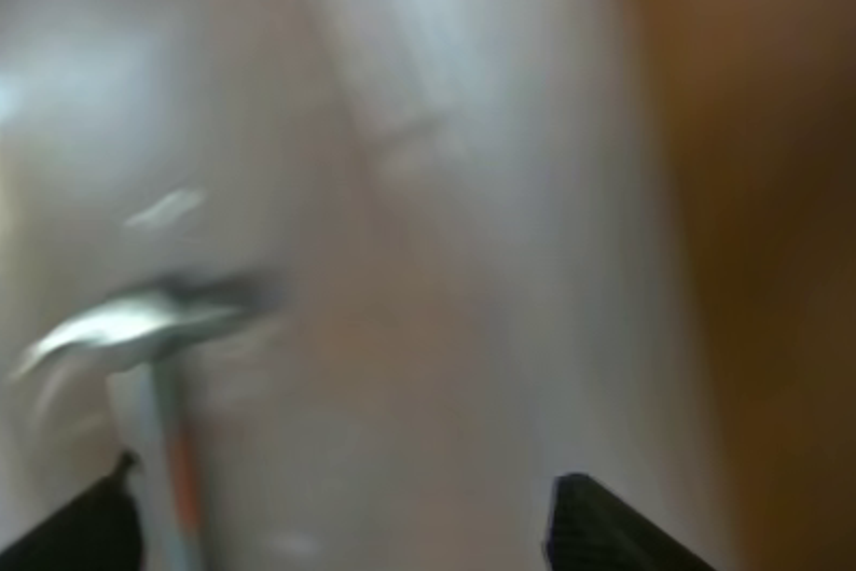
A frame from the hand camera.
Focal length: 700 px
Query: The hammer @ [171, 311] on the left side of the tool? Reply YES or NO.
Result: YES
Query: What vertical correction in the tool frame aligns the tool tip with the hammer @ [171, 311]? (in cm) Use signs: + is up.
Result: -3.5
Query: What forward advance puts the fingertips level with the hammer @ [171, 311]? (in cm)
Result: 13.1
